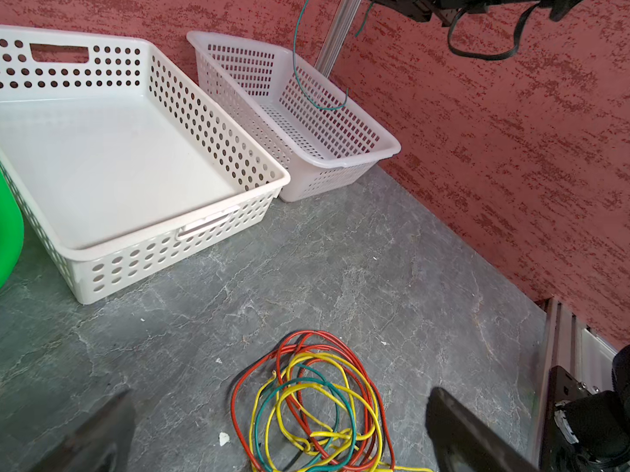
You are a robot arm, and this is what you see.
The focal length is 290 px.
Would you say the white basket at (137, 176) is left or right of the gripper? left
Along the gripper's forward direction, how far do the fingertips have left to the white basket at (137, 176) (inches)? 12.3
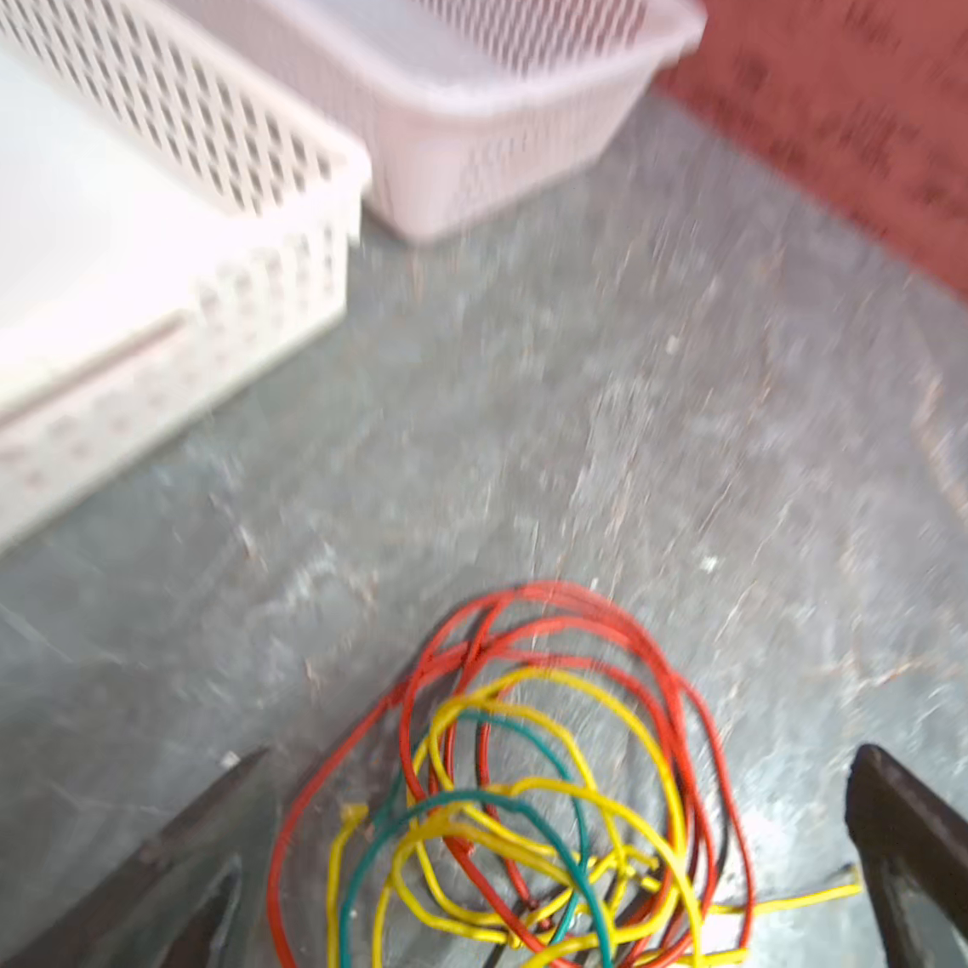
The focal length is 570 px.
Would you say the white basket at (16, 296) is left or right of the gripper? left
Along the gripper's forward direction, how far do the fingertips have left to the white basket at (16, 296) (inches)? 7.5
